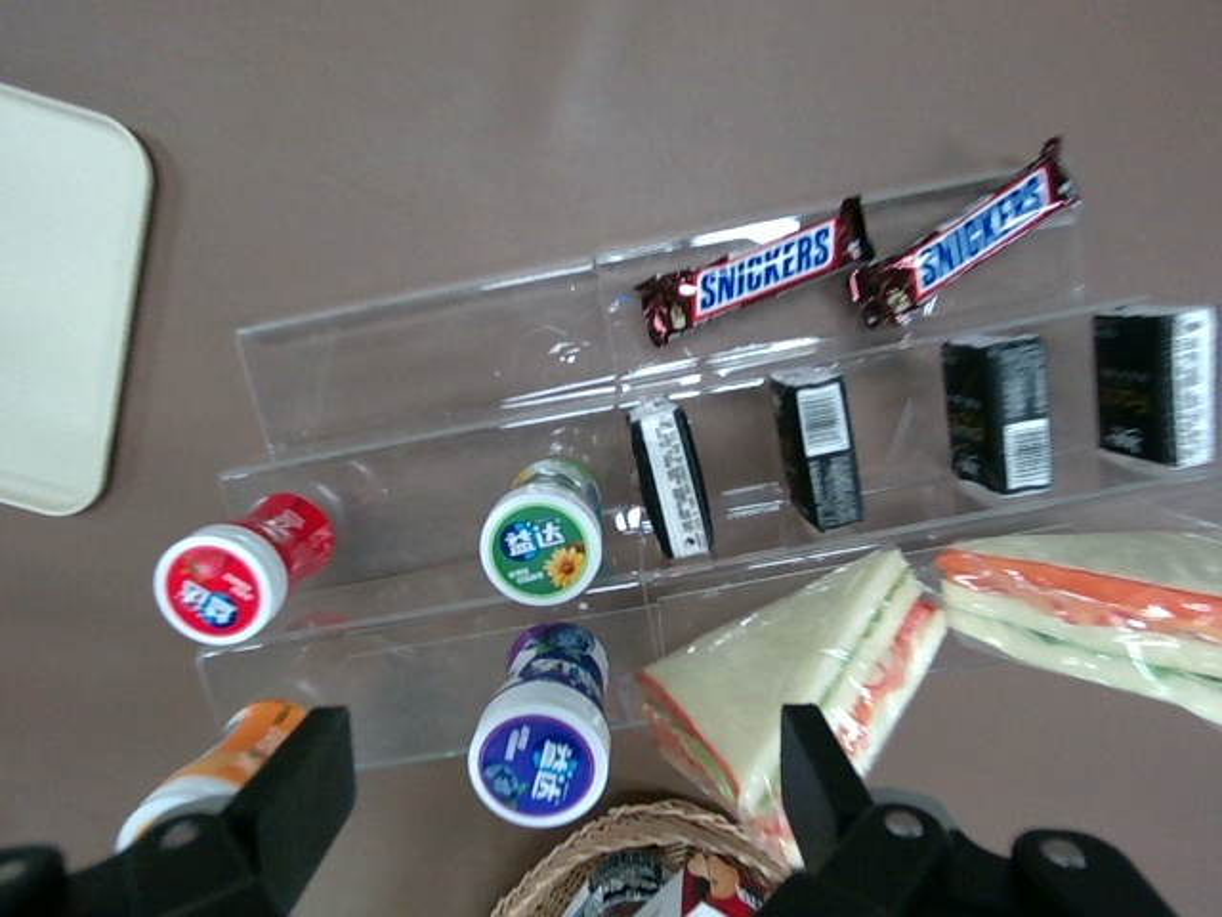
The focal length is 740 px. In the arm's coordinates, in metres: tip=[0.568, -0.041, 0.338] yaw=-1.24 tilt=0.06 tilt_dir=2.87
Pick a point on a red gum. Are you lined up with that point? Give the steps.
Red gum: pixel (239, 575)
Going straight down, the gripper lands at: (624, 448)
Error right in the image ≈ -0.173 m
Error up in the image ≈ -0.028 m
Image right, in the arm's axes = (cos(yaw), sin(yaw)) = (cos(-1.24), sin(-1.24)) = (0.325, -0.946)
Image up, in the arm's axes = (-sin(yaw), cos(yaw)) = (0.946, 0.325)
Move = error right · image right + error up · image up = -0.173 · (0.325, -0.946) + (-0.028) · (0.946, 0.325) = (-0.083, 0.155) m
Target = tip + move = (0.568, -0.041) + (-0.083, 0.155) = (0.485, 0.114) m
Distance to move = √((-0.083)² + 0.155²) = 0.176 m
Lined up (within 0.02 m)? 0.176 ≥ 0.02, so no
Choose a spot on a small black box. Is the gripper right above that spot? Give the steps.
Small black box: pixel (669, 480)
Going straight down, the gripper lands at: (624, 448)
Error right in the image ≈ 0.025 m
Error up in the image ≈ 0.006 m (measured parallel to the ground, though from here the point appears below the landing spot)
Image right, in the arm's axes = (cos(yaw), sin(yaw)) = (cos(-1.24), sin(-1.24)) = (0.325, -0.946)
Image up, in the arm's axes = (-sin(yaw), cos(yaw)) = (0.946, 0.325)
Move = error right · image right + error up · image up = 0.025 · (0.325, -0.946) + 0.006 · (0.946, 0.325) = (0.014, -0.022) m
Target = tip + move = (0.568, -0.041) + (0.014, -0.022) = (0.582, -0.063) m
Distance to move = √(0.014² + (-0.022)²) = 0.026 m
Lined up (within 0.02 m)? 0.026 ≥ 0.02, so no
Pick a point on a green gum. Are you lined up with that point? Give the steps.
Green gum: pixel (539, 545)
Going straight down, the gripper lands at: (624, 448)
Error right in the image ≈ -0.034 m
Error up in the image ≈ -0.017 m
Image right, in the arm's axes = (cos(yaw), sin(yaw)) = (cos(-1.24), sin(-1.24)) = (0.325, -0.946)
Image up, in the arm's axes = (-sin(yaw), cos(yaw)) = (0.946, 0.325)
Move = error right · image right + error up · image up = -0.034 · (0.325, -0.946) + (-0.017) · (0.946, 0.325) = (-0.027, 0.027) m
Target = tip + move = (0.568, -0.041) + (-0.027, 0.027) = (0.541, -0.014) m
Distance to move = √((-0.027)² + 0.027²) = 0.038 m
Lined up (within 0.02 m)? 0.038 ≥ 0.02, so no
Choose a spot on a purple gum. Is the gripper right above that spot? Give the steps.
Purple gum: pixel (539, 751)
Going straight down, the gripper lands at: (624, 448)
Error right in the image ≈ -0.028 m
Error up in the image ≈ -0.081 m
Image right, in the arm's axes = (cos(yaw), sin(yaw)) = (cos(-1.24), sin(-1.24)) = (0.325, -0.946)
Image up, in the arm's axes = (-sin(yaw), cos(yaw)) = (0.946, 0.325)
Move = error right · image right + error up · image up = -0.028 · (0.325, -0.946) + (-0.081) · (0.946, 0.325) = (-0.086, 0.000) m
Target = tip + move = (0.568, -0.041) + (-0.086, 0.000) = (0.482, -0.041) m
Distance to move = √((-0.086)² + 0.000²) = 0.086 m
Lined up (within 0.02 m)? 0.086 ≥ 0.02, so no
